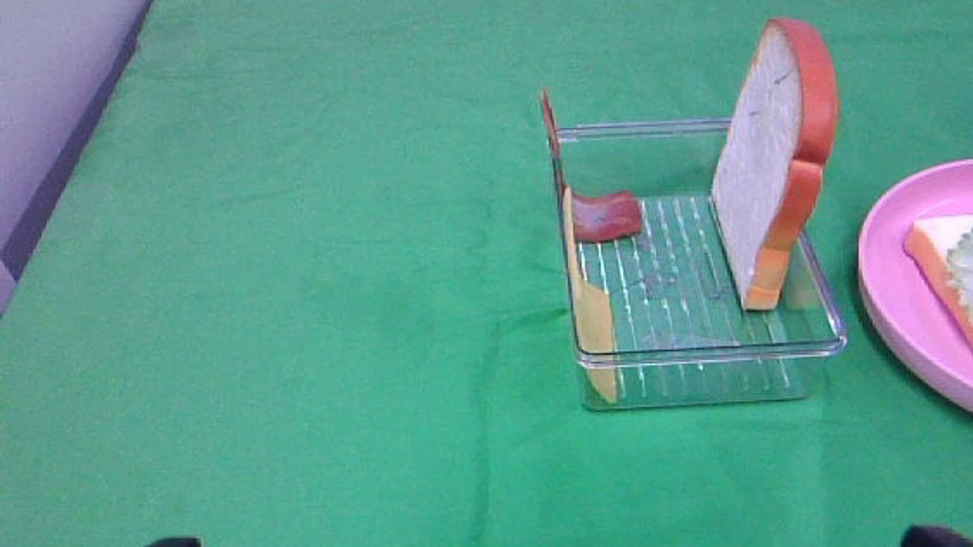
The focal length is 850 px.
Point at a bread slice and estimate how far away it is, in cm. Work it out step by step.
Position in the image: (767, 180)
Edges: (735, 280), (815, 29)
Apparent span = √((815 − 735)² + (280 − 29)²) = 263 px
Actual span ≈ 13.8 cm
Distance from the camera = focal length × actual span / apparent span = 850 × 13.8 / 263 = 44.6 cm
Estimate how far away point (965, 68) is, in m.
0.659
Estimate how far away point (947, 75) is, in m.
0.651
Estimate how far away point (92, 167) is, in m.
0.575
